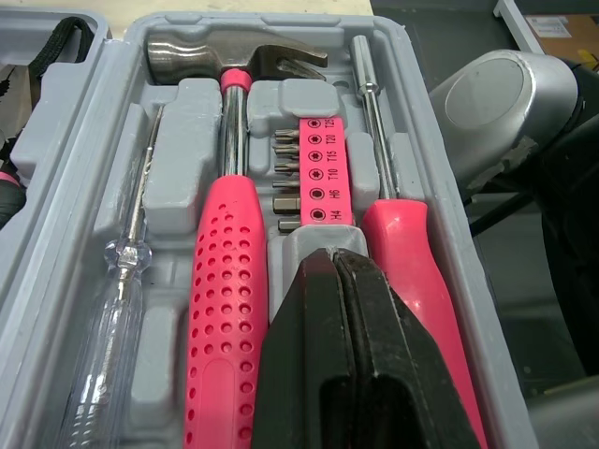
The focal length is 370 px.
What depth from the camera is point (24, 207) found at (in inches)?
4.15

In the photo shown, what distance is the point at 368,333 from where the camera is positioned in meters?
0.062

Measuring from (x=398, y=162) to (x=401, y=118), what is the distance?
0.022 metres

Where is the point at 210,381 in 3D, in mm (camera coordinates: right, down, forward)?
(-22, 37, 87)

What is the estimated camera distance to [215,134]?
5.09 inches

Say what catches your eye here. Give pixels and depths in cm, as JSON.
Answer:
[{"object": "hammer", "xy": [225, 328], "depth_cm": 9.3}]

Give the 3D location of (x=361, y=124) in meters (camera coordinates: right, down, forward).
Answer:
(0.024, -0.039, 0.145)

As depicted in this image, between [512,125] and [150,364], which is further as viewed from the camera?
[512,125]

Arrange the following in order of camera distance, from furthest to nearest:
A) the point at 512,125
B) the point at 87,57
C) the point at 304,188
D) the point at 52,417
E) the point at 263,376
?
the point at 512,125, the point at 87,57, the point at 304,188, the point at 52,417, the point at 263,376

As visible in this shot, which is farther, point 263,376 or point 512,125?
point 512,125

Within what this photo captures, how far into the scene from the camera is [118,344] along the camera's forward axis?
0.312 ft

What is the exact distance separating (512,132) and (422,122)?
0.447 ft

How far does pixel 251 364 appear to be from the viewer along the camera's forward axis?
0.294 feet

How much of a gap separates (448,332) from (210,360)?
61 mm

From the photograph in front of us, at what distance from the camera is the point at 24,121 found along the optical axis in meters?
0.128

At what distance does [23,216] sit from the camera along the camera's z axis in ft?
0.339

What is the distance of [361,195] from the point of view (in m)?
0.121
